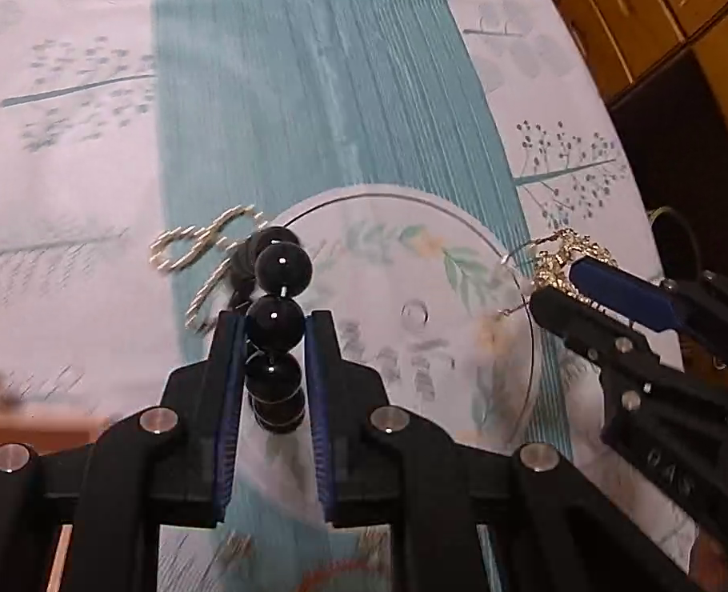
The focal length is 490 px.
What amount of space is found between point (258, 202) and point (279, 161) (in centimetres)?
3.0

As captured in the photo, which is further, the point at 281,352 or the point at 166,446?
the point at 281,352

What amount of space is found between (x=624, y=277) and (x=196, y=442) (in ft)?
0.627

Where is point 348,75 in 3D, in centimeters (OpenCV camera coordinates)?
(-0.8, -14.6, 30.5)

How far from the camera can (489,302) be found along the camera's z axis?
0.307 m

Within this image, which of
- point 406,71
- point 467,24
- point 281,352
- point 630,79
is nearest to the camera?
point 281,352

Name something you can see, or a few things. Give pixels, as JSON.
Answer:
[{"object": "black bead bracelet", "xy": [278, 321]}, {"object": "gold chain ornament", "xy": [202, 249]}, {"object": "clear glass plate", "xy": [450, 217]}]

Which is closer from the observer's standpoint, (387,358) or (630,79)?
(387,358)

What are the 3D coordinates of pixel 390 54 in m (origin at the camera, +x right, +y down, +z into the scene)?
(0.023, -0.169, 0.319)

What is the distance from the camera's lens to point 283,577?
0.801 ft

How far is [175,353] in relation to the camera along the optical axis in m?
0.246

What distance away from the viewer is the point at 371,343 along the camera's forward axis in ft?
0.918

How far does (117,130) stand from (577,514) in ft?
0.951

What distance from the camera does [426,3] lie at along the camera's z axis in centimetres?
33.9

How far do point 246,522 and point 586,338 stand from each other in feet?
0.624

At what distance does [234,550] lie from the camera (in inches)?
9.38

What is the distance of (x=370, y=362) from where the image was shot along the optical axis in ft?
0.911

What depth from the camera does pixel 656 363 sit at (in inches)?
5.98
